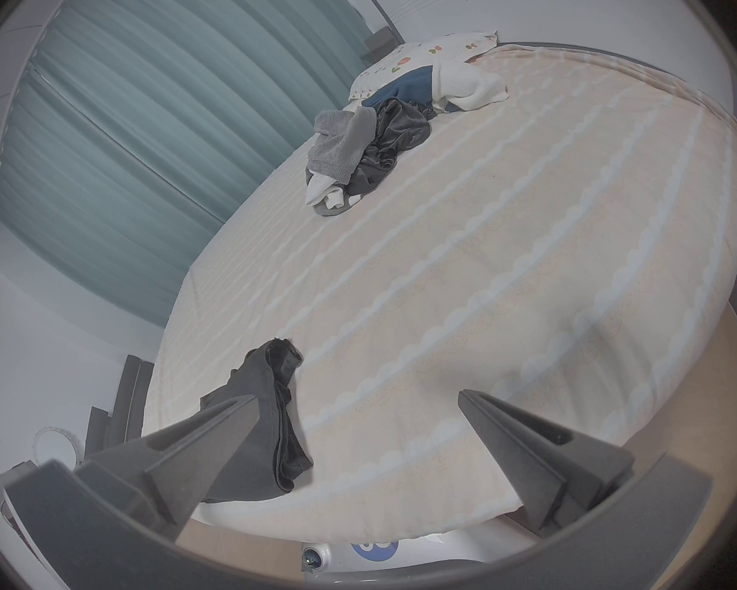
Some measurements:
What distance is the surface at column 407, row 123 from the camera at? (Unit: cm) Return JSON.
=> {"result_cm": 37.5}
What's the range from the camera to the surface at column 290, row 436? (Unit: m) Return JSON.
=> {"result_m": 0.229}
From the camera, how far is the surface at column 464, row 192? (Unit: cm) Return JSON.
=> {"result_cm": 26.3}
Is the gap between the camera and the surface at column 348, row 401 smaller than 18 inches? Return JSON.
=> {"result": true}
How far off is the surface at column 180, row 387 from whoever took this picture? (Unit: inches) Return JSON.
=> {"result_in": 19.5}
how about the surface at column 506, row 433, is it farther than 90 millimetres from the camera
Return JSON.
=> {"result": false}
